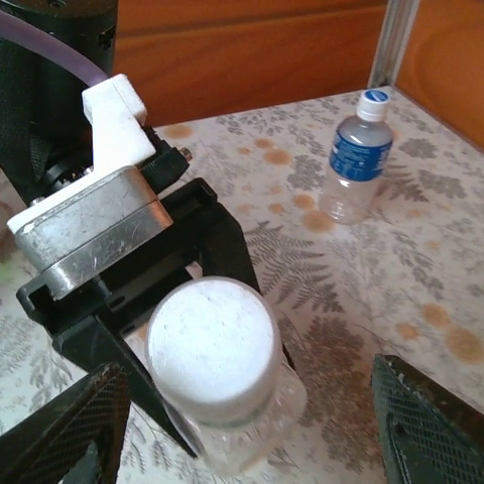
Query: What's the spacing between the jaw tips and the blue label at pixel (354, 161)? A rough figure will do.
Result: 374 mm
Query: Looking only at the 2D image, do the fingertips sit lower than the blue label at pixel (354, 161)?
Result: yes
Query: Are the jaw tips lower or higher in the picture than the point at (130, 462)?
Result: higher
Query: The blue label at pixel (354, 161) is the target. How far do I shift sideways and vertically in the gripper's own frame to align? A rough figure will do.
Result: right 119 mm, down 40 mm
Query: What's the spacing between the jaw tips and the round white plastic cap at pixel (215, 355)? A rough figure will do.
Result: 15 mm
